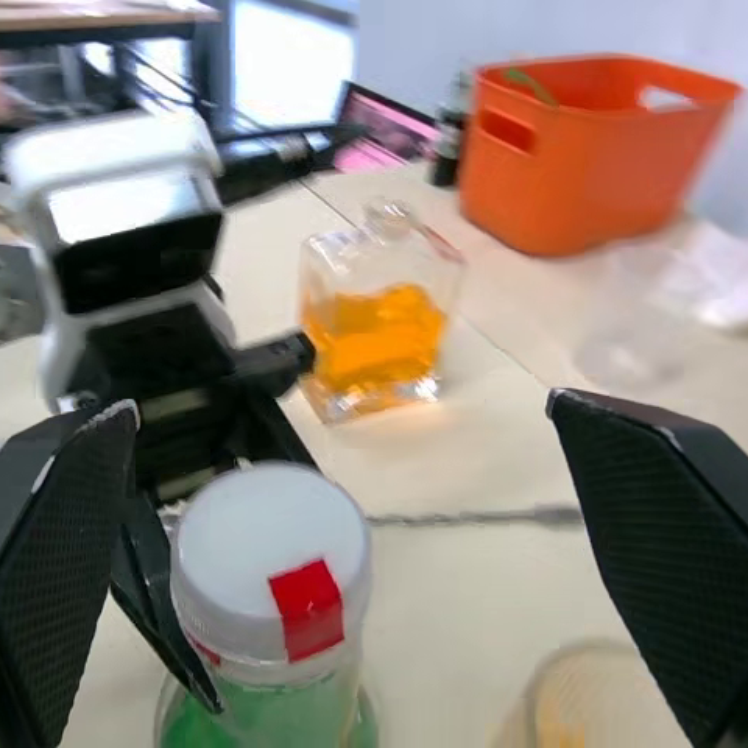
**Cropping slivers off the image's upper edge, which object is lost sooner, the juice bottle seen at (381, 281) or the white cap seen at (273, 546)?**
The juice bottle.

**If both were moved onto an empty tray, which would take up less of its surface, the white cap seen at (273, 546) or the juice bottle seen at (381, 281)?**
The white cap.

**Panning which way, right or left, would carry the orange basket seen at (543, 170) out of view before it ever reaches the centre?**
Left.

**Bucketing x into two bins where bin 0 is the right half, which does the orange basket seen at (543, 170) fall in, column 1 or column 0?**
Column 0.

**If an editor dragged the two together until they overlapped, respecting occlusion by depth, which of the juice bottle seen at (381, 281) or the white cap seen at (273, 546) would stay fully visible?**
The white cap.

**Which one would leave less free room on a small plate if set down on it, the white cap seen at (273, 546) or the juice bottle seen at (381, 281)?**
The juice bottle.

